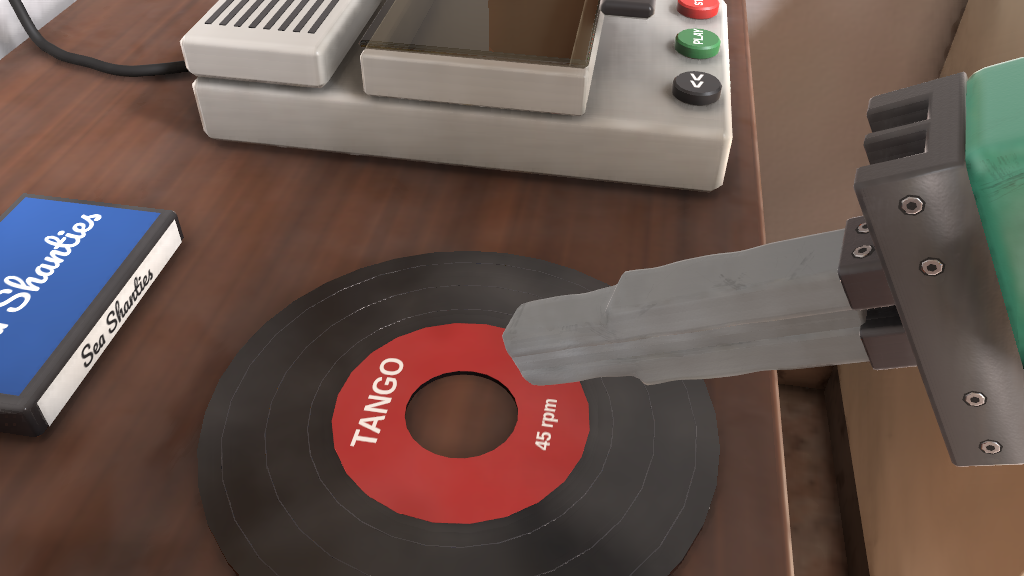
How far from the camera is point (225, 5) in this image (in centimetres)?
41.1

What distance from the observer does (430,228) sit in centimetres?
37.8

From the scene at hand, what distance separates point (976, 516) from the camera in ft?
2.524

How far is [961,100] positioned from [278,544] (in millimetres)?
214

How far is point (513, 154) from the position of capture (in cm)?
39.8

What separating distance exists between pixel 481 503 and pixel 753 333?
10.5 centimetres

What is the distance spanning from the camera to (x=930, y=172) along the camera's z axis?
6.38 inches

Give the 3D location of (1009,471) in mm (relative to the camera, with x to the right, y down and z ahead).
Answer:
(411, 152, 719)

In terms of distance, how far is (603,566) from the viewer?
0.839 ft

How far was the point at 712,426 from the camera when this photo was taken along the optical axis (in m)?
0.296

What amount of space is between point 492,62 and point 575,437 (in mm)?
171

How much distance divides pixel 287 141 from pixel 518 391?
0.187m

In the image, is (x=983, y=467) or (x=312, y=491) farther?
(x=983, y=467)

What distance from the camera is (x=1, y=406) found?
281mm

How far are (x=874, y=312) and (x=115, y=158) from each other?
352 millimetres

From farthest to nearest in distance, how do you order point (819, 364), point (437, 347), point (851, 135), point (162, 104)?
point (851, 135) > point (162, 104) > point (437, 347) > point (819, 364)

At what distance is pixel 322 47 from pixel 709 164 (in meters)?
0.179

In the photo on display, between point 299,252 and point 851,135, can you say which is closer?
point 299,252

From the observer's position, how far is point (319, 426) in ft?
0.961

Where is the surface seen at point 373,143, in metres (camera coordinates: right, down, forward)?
(-0.065, -0.068, 0.407)

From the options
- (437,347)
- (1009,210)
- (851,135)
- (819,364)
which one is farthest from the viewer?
(851,135)

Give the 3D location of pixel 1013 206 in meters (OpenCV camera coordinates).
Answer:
(0.092, -0.015, 0.159)

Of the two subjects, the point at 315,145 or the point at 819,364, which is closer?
the point at 819,364
